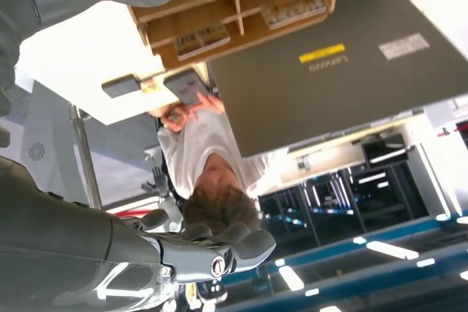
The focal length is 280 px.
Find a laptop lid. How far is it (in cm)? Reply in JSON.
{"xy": [346, 71], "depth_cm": 41.1}
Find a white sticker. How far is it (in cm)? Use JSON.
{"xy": [403, 47], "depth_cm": 41.0}
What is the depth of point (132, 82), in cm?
53.2
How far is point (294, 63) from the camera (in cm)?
43.4
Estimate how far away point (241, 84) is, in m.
0.437
